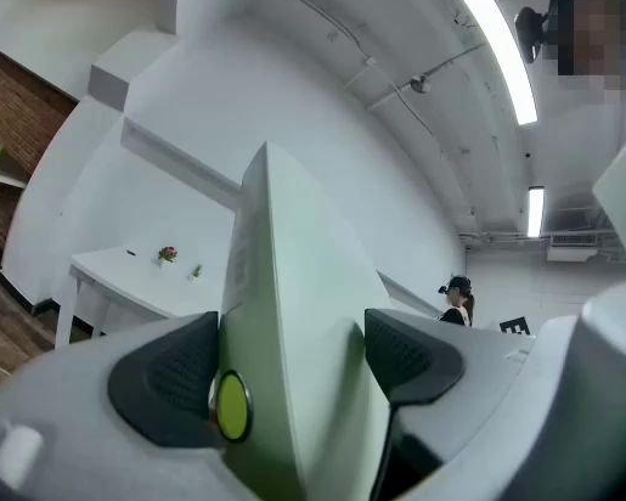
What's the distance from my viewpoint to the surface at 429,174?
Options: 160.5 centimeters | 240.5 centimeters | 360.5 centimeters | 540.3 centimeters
240.5 centimeters
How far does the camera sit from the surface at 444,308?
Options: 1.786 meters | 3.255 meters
3.255 meters
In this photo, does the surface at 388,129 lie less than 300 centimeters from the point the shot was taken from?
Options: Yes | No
Yes
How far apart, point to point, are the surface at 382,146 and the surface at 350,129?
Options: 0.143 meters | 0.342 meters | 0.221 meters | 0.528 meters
0.528 meters
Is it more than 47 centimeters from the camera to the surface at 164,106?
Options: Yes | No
Yes
